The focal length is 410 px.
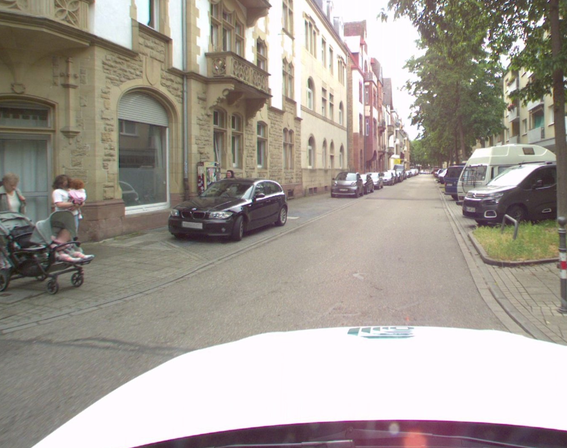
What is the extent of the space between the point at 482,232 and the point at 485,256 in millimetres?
2113

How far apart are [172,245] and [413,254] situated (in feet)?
17.1

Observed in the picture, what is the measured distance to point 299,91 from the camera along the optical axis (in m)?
23.4

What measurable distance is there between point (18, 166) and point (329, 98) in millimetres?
23652

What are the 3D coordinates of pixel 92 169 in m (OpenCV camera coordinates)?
(-4.13, -1.26, 10.36)

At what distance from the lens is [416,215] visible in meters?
14.7

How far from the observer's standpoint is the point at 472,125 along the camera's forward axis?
29474mm

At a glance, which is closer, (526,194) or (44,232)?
(44,232)

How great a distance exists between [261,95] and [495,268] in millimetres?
11796

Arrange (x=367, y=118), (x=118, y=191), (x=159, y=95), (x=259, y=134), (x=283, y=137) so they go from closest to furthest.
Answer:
(x=118, y=191) → (x=159, y=95) → (x=259, y=134) → (x=283, y=137) → (x=367, y=118)

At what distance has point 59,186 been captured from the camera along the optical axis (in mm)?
8274

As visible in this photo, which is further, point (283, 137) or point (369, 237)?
point (283, 137)

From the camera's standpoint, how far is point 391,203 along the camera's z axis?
66.6ft

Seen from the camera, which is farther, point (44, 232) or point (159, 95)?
point (159, 95)

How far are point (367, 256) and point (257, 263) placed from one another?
6.65 feet

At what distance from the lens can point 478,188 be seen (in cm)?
1103

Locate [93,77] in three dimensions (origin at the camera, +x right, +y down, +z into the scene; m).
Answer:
(-4.15, -3.29, 10.09)

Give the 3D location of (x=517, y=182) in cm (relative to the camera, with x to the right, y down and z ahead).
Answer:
(643, -104, 1019)

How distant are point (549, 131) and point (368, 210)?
1879 cm

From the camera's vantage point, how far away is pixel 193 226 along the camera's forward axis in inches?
393

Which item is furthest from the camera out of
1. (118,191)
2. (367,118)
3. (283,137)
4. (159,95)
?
(367,118)

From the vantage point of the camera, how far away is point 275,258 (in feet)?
27.0

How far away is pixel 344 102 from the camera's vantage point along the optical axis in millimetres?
34964
